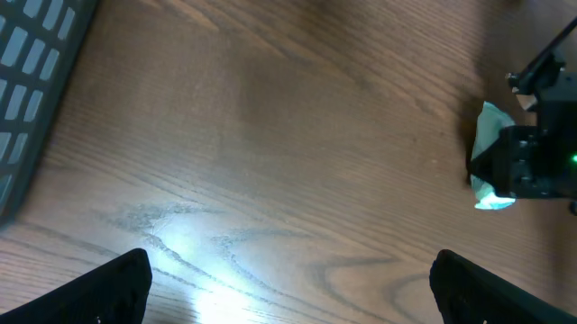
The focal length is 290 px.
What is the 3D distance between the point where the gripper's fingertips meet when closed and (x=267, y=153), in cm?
23.4

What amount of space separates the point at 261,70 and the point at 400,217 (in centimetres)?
23.8

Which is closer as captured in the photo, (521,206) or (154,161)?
(154,161)

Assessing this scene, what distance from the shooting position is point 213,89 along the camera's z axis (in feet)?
1.021

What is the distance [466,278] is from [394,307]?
327 mm

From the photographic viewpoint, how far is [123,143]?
296mm

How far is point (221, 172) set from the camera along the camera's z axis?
1.032 ft

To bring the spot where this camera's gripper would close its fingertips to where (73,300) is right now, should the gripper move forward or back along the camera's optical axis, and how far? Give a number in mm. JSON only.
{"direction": "back", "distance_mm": 32}

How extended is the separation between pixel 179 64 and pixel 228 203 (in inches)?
6.13

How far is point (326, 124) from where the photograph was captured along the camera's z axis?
33.5 centimetres

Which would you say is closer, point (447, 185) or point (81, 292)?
point (81, 292)

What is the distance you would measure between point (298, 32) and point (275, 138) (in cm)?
12.1

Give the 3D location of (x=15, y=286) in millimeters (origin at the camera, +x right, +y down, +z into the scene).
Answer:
(-266, 120, 281)

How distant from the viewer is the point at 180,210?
30.8 cm

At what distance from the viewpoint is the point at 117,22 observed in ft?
0.960

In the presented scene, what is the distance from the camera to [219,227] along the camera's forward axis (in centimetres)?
31.6

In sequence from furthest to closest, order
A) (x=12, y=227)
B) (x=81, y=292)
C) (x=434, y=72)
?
(x=434, y=72)
(x=12, y=227)
(x=81, y=292)

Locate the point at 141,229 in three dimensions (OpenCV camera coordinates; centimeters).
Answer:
(-15.4, 7.0, 30.1)

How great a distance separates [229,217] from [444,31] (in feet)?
1.123

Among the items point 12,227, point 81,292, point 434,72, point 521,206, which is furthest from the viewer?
point 521,206

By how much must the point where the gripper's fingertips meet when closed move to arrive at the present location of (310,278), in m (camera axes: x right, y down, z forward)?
(0.024, 0.100, 0.241)

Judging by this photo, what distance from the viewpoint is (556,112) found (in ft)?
0.822

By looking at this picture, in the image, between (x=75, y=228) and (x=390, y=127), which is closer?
(x=75, y=228)

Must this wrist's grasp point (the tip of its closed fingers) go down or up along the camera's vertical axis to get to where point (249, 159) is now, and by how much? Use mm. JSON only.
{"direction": "up", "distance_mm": 37}

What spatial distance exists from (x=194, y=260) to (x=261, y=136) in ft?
0.497

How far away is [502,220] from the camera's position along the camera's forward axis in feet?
1.255

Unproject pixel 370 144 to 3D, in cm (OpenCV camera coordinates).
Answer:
(9.4, -2.2, 34.5)
